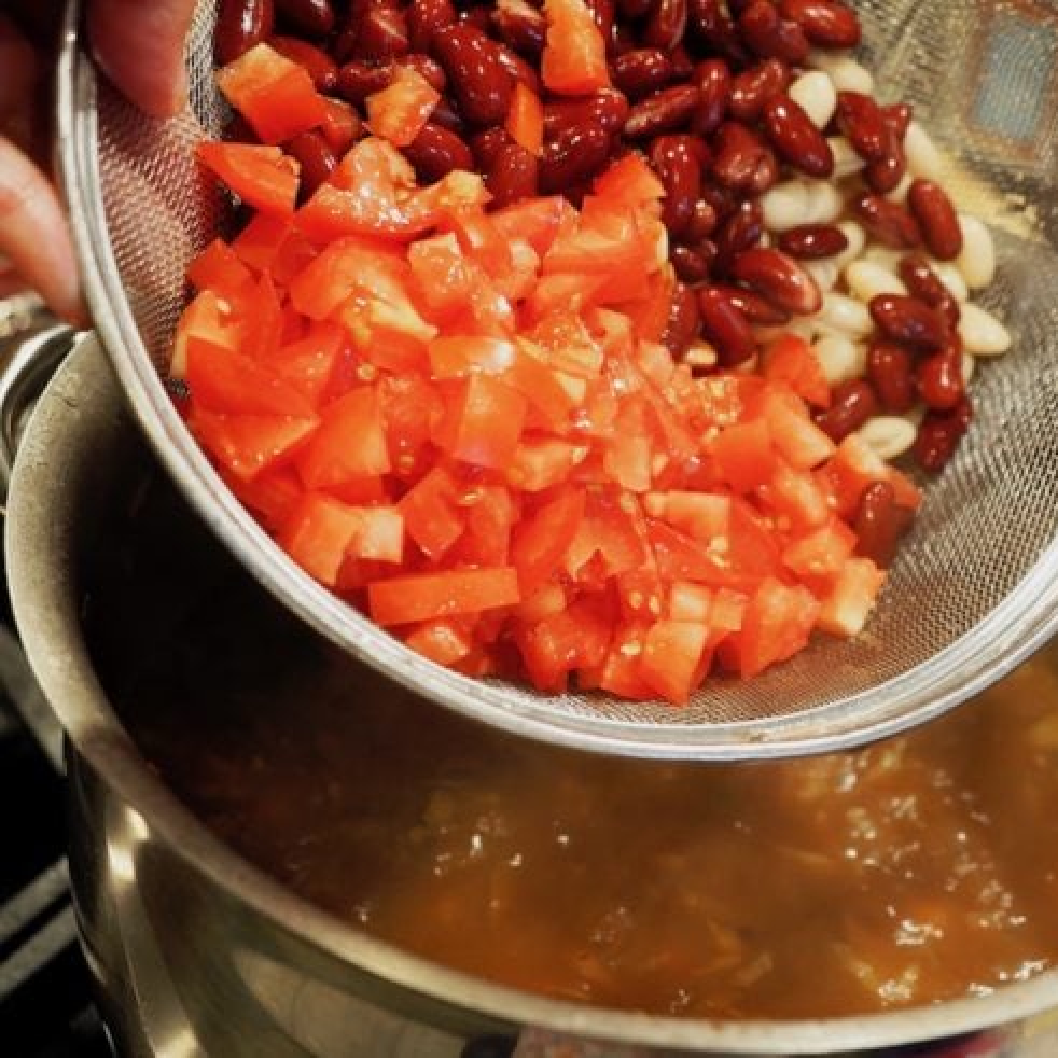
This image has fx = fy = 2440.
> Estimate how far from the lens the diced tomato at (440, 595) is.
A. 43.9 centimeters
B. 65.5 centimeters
A
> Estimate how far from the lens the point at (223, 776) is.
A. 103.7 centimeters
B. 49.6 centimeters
B
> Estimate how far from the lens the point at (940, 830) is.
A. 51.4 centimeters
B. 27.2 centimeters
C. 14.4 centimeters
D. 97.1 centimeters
A
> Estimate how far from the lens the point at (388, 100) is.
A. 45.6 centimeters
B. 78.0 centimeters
A
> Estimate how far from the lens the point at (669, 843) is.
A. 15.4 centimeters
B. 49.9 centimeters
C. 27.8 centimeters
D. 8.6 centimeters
B
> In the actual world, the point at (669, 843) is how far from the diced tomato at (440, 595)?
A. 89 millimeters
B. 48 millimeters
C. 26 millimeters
A
